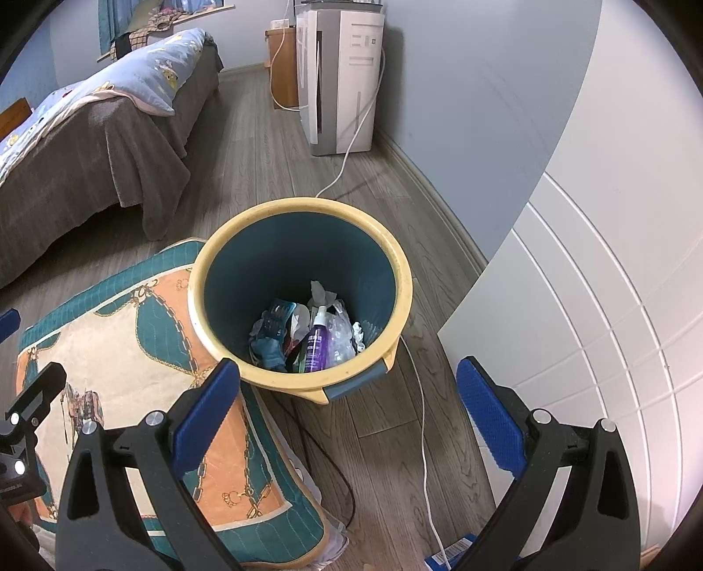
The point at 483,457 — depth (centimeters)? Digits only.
39.3
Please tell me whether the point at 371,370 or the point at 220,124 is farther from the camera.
point at 220,124
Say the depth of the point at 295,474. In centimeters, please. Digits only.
25.8
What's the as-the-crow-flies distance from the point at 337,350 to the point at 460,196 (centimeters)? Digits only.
48.6
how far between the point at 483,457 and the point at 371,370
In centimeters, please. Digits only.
37.4
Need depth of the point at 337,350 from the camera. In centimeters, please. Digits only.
41.9
